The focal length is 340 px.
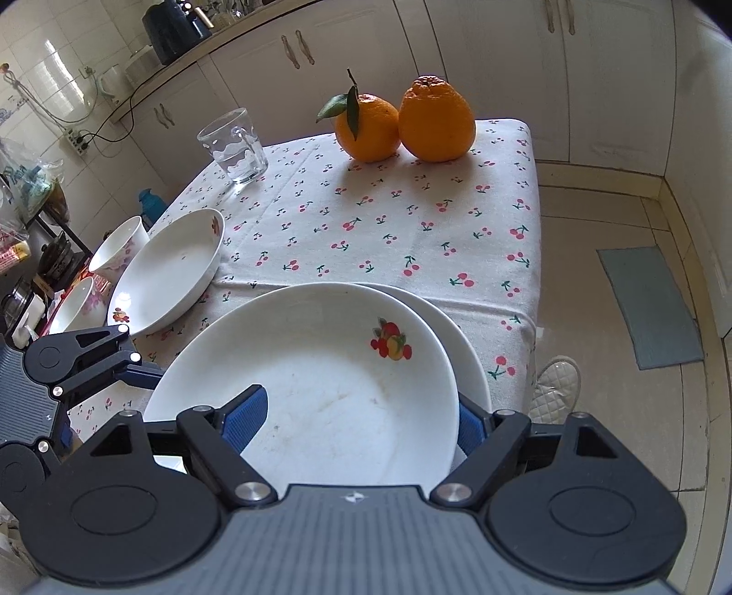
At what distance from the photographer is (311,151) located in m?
0.434

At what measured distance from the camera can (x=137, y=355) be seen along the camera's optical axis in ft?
0.632

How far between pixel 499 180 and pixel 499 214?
0.051 metres

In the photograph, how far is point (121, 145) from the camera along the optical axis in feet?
4.470

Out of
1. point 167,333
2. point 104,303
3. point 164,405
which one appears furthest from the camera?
point 104,303

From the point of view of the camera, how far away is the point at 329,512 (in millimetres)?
51

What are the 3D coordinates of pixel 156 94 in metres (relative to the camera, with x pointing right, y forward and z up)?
(-0.923, 1.134, 1.019)

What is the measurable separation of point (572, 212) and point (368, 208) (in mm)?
917

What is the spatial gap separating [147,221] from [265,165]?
145.8 centimetres

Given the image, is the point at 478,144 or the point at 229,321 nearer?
the point at 229,321

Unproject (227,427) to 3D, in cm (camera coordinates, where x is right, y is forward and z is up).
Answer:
(-4.0, 9.8, -3.5)

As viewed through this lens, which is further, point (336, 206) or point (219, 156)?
point (219, 156)

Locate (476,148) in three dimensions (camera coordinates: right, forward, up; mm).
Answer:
(131, 320, 179)

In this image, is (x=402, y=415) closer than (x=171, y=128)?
Yes

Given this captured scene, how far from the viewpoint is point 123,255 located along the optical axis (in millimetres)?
369

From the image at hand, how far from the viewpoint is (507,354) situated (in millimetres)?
185

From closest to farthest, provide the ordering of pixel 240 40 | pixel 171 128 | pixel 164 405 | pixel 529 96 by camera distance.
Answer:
pixel 164 405
pixel 529 96
pixel 240 40
pixel 171 128

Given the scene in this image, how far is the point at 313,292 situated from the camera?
6.83 inches

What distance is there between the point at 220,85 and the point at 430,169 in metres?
1.225

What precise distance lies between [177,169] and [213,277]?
65.87 inches

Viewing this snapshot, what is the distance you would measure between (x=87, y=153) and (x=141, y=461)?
1.959m

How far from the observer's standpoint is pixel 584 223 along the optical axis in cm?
84.7

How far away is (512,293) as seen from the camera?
8.20 inches
